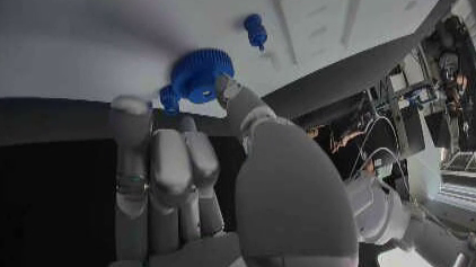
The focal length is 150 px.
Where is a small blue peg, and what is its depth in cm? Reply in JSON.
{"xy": [256, 29], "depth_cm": 9.1}
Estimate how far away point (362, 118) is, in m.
1.036
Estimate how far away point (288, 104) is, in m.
0.381
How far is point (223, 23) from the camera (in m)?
0.094
